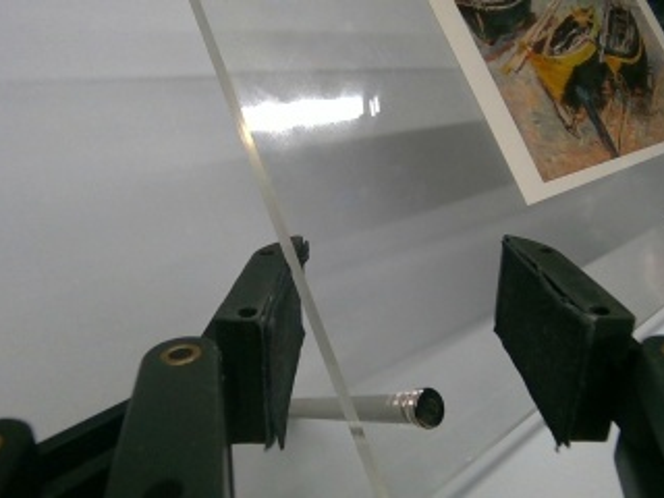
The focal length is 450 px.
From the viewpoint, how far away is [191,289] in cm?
16.3

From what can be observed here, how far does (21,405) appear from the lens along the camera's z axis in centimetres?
12.8

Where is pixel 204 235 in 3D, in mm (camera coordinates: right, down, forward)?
(-50, -5, 180)

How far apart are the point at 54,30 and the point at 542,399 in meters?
0.275

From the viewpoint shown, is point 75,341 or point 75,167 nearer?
point 75,341

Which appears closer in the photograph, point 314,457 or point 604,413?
point 604,413

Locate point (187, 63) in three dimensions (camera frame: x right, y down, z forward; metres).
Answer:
(-0.079, -0.102, 0.249)

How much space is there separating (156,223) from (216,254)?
26mm

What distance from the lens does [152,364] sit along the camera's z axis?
0.066m

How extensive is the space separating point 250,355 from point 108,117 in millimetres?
177

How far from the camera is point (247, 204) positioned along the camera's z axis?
196 mm

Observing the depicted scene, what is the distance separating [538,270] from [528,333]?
13mm

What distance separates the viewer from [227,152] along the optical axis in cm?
21.4

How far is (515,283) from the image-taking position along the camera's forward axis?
93 millimetres

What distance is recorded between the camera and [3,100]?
0.641 ft

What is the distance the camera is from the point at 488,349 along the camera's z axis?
0.176m

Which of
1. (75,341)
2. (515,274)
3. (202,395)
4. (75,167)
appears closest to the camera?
(202,395)
